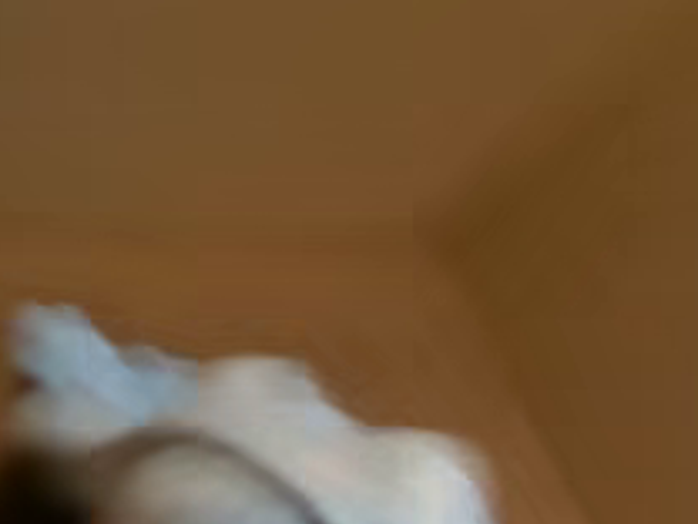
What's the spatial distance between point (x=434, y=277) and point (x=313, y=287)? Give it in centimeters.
17.4 centimetres

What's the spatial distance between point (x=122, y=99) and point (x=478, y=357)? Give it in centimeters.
45.6 centimetres

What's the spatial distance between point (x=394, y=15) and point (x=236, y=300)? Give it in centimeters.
24.1 centimetres

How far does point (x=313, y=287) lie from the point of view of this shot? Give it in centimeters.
87.3 centimetres

